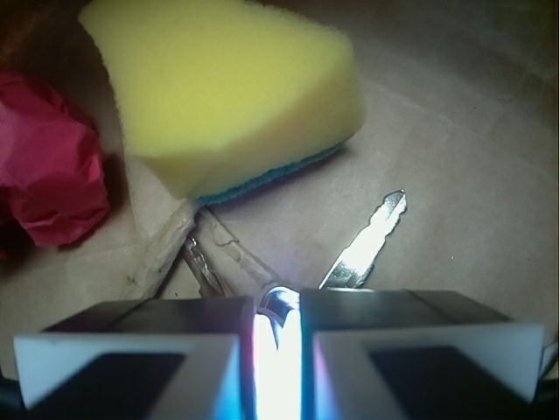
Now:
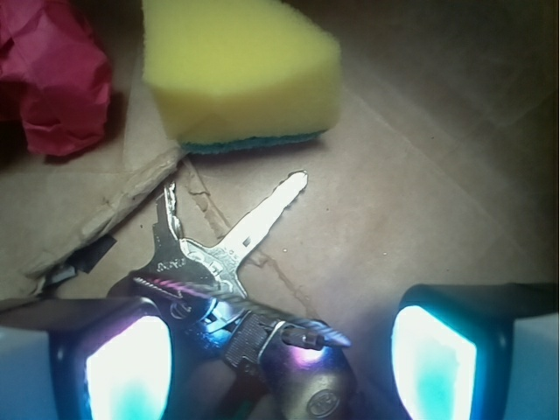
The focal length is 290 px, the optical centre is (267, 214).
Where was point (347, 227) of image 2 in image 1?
[403, 239]
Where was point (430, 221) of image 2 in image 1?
[496, 207]
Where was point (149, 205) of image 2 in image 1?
[178, 269]
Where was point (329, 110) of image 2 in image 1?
[351, 116]
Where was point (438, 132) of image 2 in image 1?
[480, 100]
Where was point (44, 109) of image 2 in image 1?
[36, 206]
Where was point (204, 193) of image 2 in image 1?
[232, 242]
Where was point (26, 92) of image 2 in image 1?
[11, 195]
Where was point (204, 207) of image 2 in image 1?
[237, 257]
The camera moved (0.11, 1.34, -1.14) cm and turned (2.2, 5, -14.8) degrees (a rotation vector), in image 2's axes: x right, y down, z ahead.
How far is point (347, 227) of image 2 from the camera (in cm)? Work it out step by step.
In image 1: (403, 239)
Lens distortion: small
Corrected for the turn = (403, 239) rotated by (-2.2, -5, 14.8) degrees = (362, 279)
Disparity in y = 279 - 227 = 52 px
Pixels from centre = 279 - 214 = 65 px
Depth = (focal length * move down - pixels from centre * move ahead) / disparity = (290 * 1.34 - 65 * (-1.14)) / 52 = (388.6 - (-74.1)) / 52 = 462.7 / 52 = 8.9 cm
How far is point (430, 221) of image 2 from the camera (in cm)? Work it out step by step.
In image 1: (496, 207)
Lens distortion: too large to triangulate
Depth by eye ~ 8.9 cm
